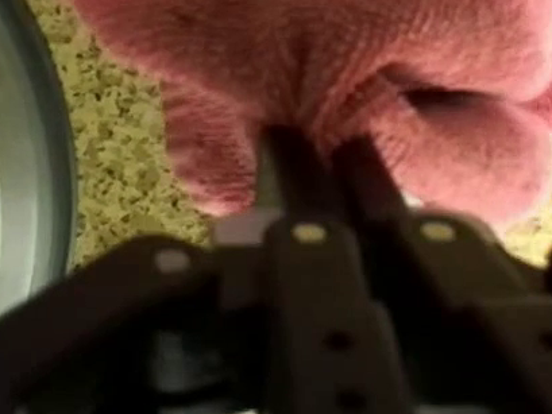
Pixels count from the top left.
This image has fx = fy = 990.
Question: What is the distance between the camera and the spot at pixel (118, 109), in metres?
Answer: Roughly 0.310 m from the viewpoint.

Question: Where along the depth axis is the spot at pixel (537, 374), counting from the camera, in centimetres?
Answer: Estimated at 10.0 cm.

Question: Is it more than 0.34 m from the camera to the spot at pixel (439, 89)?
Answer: No.

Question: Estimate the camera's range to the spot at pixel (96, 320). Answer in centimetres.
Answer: 10.9 cm or so.

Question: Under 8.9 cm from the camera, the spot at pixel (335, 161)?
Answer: No.

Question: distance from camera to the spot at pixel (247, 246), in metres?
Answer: Close to 0.134 m.

